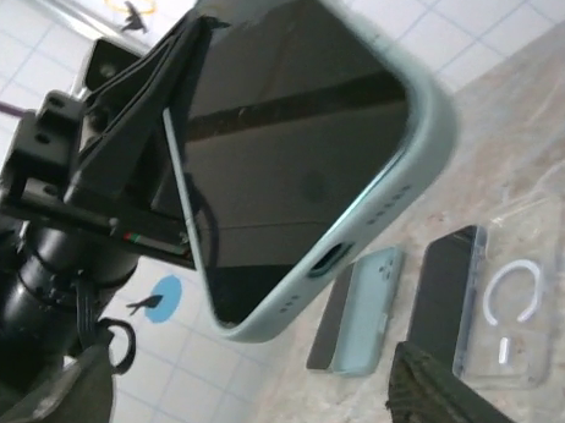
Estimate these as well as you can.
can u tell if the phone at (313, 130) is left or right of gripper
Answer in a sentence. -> To bring the tool in line with the phone at (313, 130), nudge it right.
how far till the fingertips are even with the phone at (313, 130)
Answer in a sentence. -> The gripper's remaining advance to be level with the phone at (313, 130) is 0.030 m.
